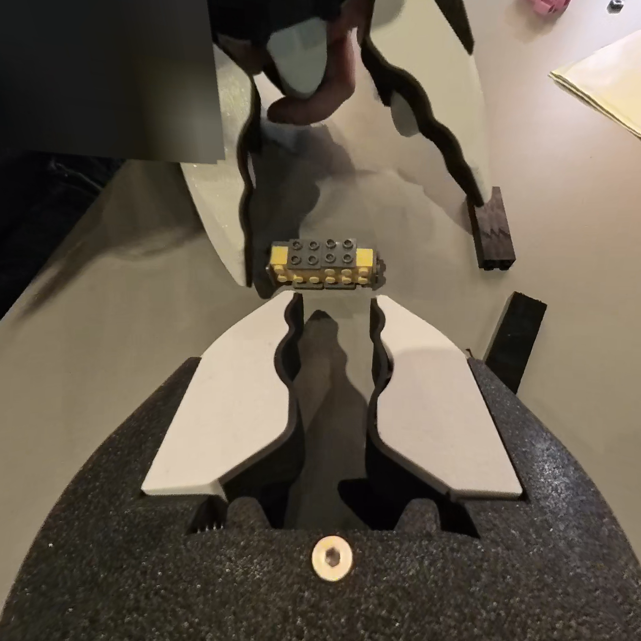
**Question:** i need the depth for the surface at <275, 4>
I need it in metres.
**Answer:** approx. 0.127 m

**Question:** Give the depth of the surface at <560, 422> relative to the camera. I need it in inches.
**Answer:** approx. 5.5 in

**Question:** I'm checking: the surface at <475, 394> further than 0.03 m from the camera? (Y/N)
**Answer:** Y

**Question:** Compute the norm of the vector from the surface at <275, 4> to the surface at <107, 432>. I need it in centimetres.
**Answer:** approx. 18.5 cm

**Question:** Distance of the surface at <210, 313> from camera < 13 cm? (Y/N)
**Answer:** N

